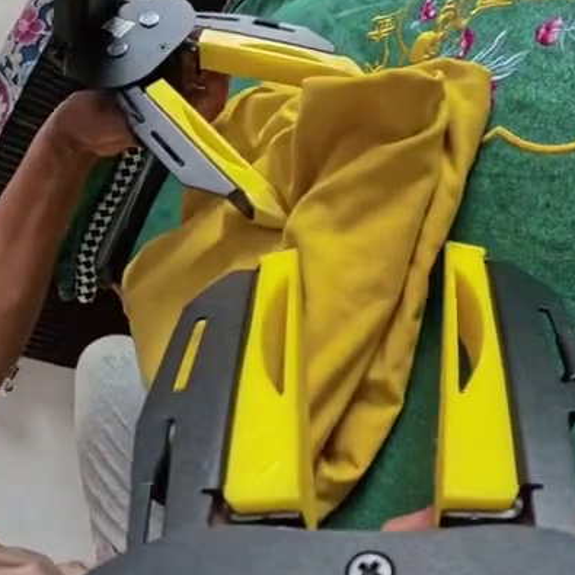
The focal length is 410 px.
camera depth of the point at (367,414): 19.4 centimeters.
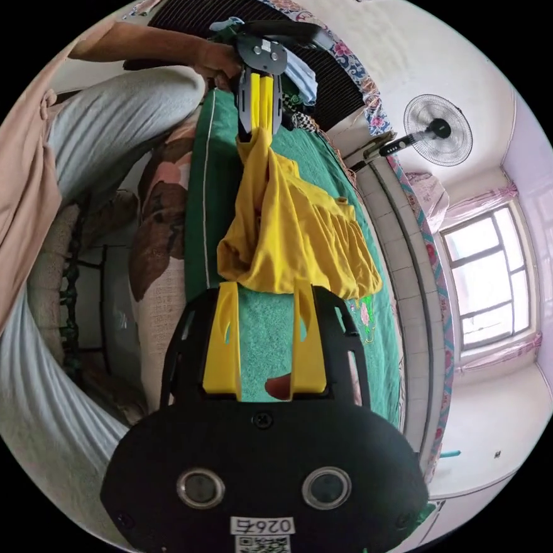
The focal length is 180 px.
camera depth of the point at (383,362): 55.8 centimeters.
